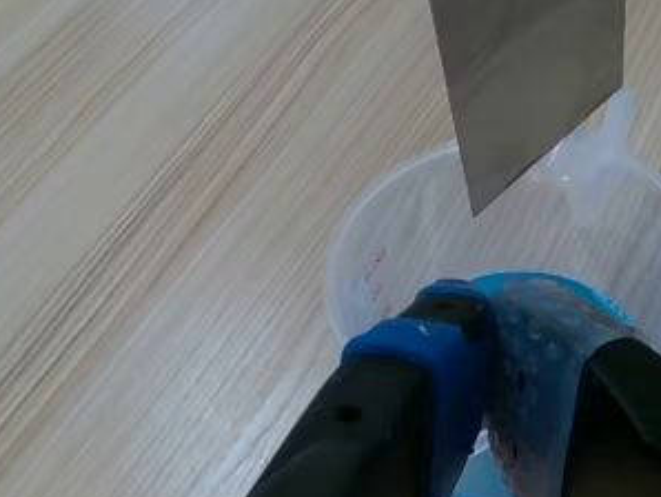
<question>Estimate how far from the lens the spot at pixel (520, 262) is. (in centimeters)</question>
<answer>From where the picture was taken, the spot at pixel (520, 262) is about 26.9 centimeters away.</answer>
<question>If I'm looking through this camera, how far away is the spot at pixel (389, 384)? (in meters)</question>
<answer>Measured from the camera, the spot at pixel (389, 384) is 0.099 meters away.</answer>
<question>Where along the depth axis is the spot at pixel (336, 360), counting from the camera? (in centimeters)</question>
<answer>The spot at pixel (336, 360) appears at a camera distance of 31.2 centimeters.</answer>
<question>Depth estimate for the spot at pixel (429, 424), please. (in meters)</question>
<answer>The z-distance from the camera to the spot at pixel (429, 424) is 0.103 meters.</answer>
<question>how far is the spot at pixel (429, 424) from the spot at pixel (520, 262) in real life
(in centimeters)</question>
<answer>Straight-line distance, the spot at pixel (520, 262) to the spot at pixel (429, 424): 17.4 centimeters.</answer>
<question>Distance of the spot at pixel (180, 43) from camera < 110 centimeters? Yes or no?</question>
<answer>Yes</answer>
